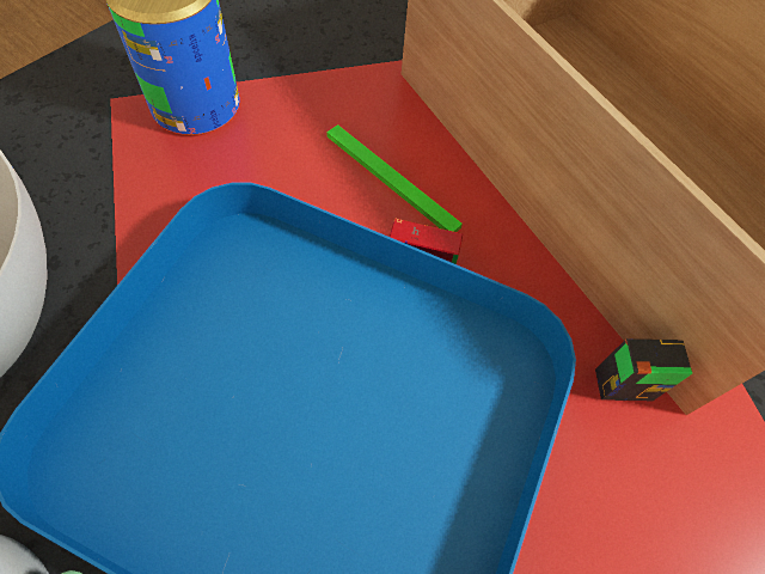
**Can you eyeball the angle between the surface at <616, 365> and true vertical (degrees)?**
0°

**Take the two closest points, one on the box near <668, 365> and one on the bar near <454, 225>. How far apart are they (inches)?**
5.5 in

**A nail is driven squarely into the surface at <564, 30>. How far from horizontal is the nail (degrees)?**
90°

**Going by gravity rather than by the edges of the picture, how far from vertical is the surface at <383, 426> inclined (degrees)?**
90°

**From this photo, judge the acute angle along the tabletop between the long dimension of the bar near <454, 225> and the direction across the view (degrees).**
45°

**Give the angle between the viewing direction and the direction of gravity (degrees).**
30°

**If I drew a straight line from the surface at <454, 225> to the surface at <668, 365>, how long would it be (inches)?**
6.9 in

